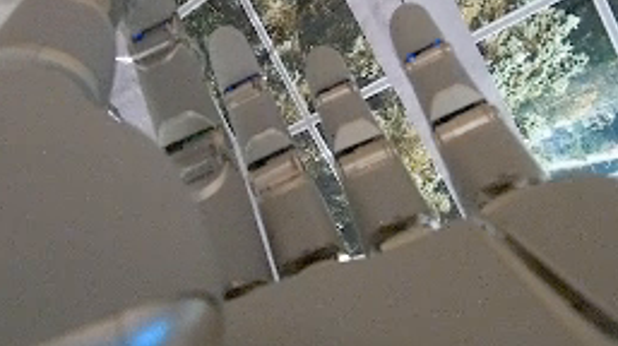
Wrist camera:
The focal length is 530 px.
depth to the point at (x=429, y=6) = 59.2 centimetres
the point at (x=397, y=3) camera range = 59.5 centimetres
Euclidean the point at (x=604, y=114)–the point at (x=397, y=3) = 23.7 centimetres
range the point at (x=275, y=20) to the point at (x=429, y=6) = 18.1 centimetres
